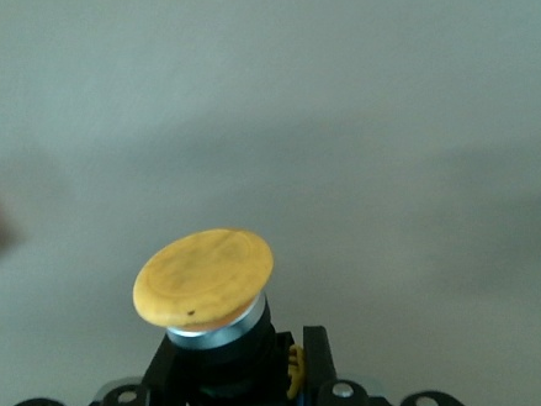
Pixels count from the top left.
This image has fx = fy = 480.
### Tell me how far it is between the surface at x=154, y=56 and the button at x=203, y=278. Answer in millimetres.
~202 millimetres

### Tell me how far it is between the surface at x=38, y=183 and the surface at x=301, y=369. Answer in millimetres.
~272 millimetres

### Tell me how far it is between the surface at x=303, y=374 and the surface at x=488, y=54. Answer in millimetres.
~192 millimetres

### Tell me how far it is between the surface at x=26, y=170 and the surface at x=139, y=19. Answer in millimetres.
~141 millimetres

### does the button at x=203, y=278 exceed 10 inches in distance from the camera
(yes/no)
no

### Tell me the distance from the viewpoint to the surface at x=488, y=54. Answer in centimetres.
~24.2 centimetres

